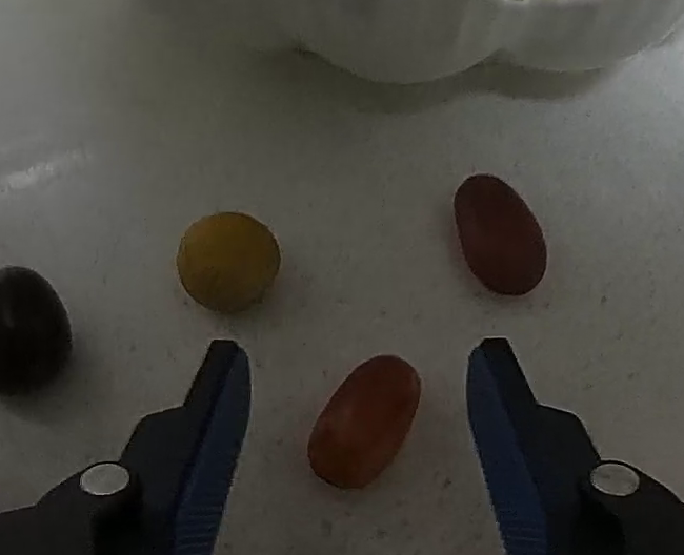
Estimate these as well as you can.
How far into the scene is the point at (23, 131), counting from the camera? Reply in plain English. The camera is 17.9 cm from the point at (23, 131).
Please report the distance between the lens and the point at (169, 91). Reply in plain English. 18.6 cm, roughly.
Depth of the point at (598, 356) from the viewer? Reply in plain English. 14.2 cm from the camera.
What distance separates the point at (80, 453) from the camera? Reply in plain English. Approximately 13.1 cm.
Let me know the depth of the point at (261, 372). Reply in plain English. I'd say 14.1 cm.
Need depth of the point at (78, 213) from the camera. Reply in plain English. 16.3 cm, roughly.
Is the point at (180, 523) less than 3 cm out from the lens? no
